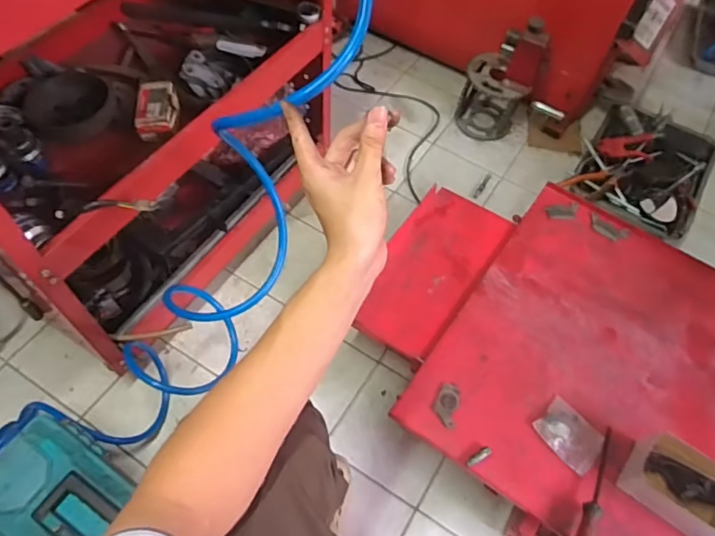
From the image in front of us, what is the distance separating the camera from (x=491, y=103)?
1448 mm

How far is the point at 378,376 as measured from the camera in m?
1.026

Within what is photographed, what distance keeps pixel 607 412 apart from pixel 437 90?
0.975 metres

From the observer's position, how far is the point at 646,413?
32.72 inches

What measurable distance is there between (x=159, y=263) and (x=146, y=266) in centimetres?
2.5

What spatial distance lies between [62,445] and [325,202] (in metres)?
0.610

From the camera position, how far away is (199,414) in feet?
1.326

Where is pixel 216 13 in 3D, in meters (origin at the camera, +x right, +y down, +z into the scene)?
(-0.269, -0.484, 1.030)

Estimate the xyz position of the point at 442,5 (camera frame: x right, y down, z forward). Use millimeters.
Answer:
(223, -686, 1408)

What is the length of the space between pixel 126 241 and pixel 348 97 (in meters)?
0.766

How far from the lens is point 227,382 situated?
40.9 cm

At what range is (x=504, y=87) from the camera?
1281 mm

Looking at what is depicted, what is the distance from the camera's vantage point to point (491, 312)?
90.6cm

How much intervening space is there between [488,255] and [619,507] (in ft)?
1.509

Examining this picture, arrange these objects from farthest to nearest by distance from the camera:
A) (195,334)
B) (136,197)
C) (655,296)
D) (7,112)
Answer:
(195,334), (655,296), (7,112), (136,197)

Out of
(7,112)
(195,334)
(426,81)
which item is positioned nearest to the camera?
(7,112)

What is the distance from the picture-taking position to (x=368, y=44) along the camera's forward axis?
62.08 inches

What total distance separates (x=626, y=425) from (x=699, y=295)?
0.299 meters

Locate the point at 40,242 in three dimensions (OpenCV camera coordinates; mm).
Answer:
(-419, -33, 705)

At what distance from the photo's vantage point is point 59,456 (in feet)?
2.460

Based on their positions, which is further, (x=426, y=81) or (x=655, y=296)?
(x=426, y=81)

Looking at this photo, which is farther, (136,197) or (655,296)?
(655,296)

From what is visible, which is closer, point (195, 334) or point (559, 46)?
point (195, 334)
